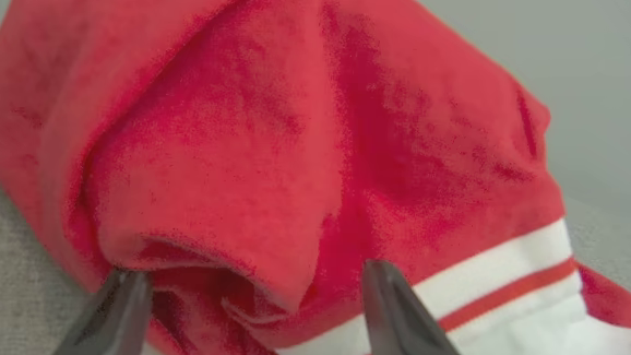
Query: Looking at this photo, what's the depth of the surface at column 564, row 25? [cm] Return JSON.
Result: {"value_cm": 47.7}
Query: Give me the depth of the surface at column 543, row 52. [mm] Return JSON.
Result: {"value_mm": 492}
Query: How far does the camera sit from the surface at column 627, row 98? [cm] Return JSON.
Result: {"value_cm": 56.9}
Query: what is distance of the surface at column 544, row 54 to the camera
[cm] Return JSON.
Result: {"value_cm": 49.4}
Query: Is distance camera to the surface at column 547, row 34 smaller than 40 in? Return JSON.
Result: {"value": true}
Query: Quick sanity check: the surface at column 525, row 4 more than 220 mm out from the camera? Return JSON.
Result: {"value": true}
